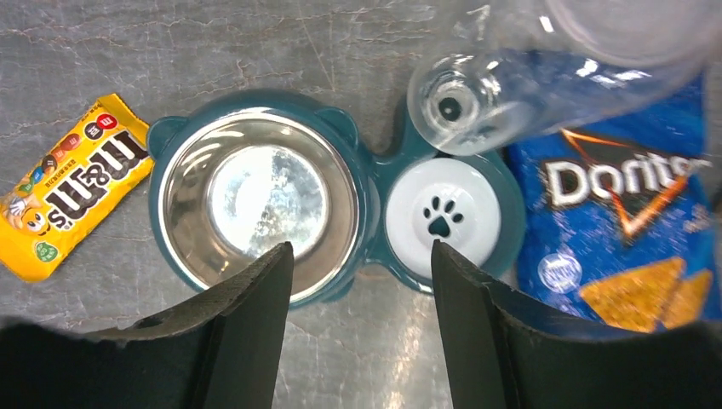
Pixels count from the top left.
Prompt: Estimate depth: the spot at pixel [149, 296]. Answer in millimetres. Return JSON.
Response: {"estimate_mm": 280}

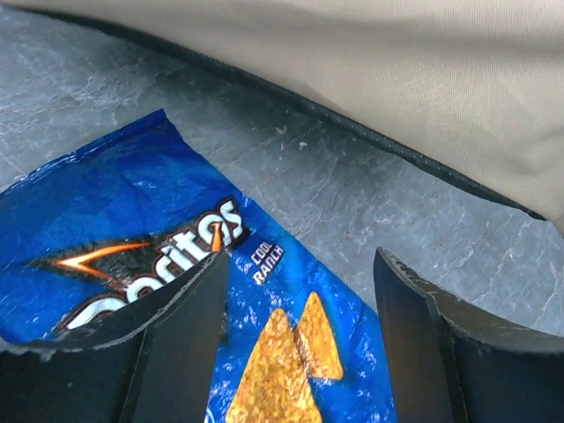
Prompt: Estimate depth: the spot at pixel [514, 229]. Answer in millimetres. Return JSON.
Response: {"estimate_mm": 446}

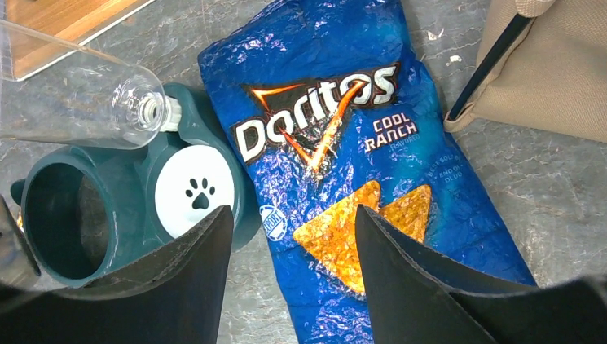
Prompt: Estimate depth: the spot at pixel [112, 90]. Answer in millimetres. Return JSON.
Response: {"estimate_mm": 252}

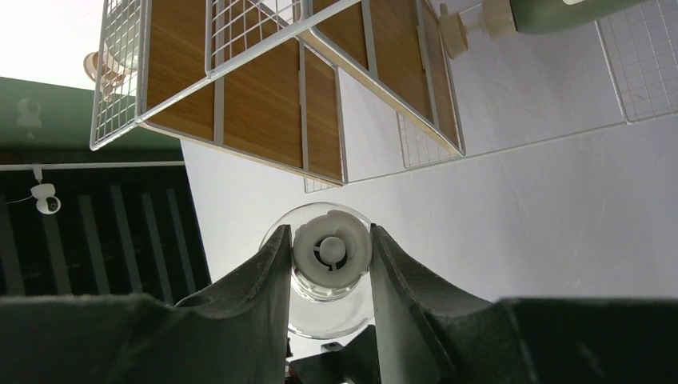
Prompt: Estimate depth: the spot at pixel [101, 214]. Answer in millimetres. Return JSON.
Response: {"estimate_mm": 1360}

